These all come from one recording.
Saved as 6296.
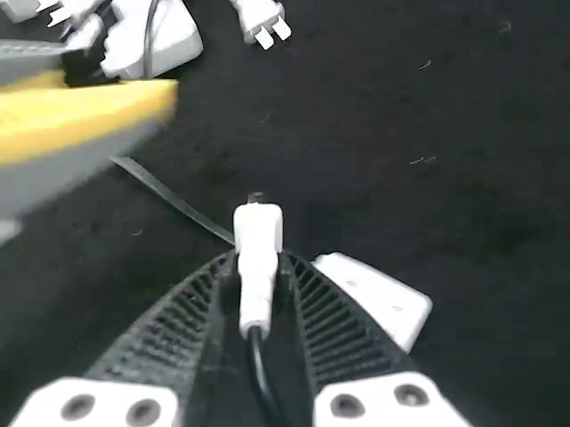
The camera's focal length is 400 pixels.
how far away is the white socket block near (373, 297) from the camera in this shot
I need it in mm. 169
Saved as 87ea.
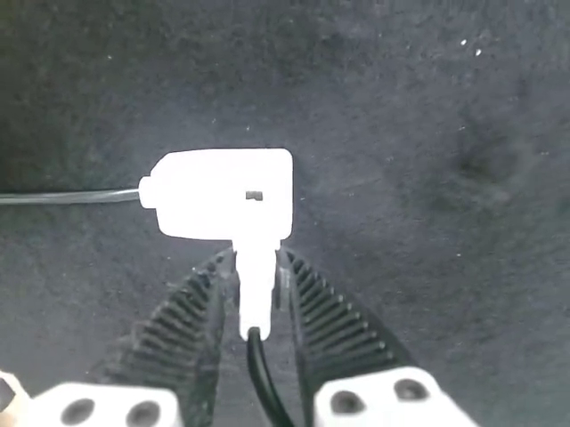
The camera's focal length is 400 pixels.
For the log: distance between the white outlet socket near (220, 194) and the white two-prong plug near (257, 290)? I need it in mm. 34
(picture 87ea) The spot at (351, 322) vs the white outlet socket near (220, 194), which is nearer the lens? spot at (351, 322)
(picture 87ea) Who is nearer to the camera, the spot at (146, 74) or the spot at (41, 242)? spot at (146, 74)
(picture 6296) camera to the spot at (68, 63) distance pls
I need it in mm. 144
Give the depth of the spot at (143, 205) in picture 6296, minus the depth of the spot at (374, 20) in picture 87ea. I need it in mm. 79
